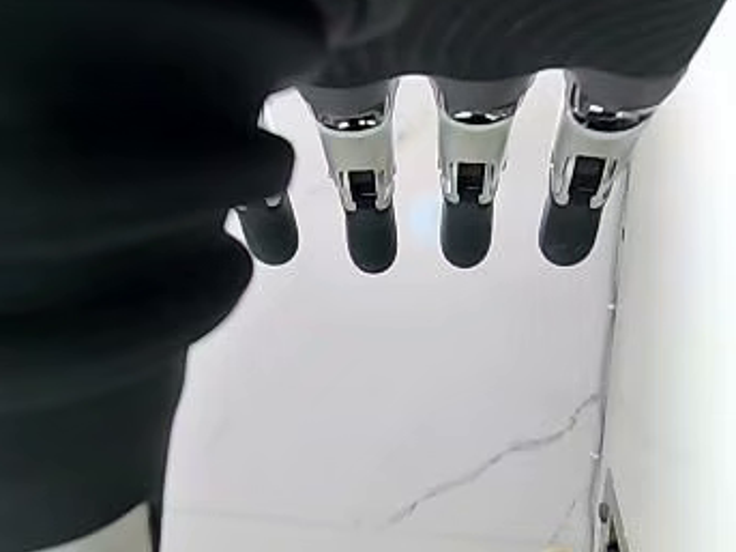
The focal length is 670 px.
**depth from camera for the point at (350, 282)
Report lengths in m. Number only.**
0.899

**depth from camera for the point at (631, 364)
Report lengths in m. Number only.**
0.700

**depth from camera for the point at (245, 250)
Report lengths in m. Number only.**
0.071

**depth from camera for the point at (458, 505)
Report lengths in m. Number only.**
0.949

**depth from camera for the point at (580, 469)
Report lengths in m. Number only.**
0.884

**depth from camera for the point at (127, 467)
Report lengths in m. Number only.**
0.064

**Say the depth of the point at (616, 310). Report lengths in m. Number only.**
0.813

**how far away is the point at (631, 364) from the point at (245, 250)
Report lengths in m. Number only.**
0.701

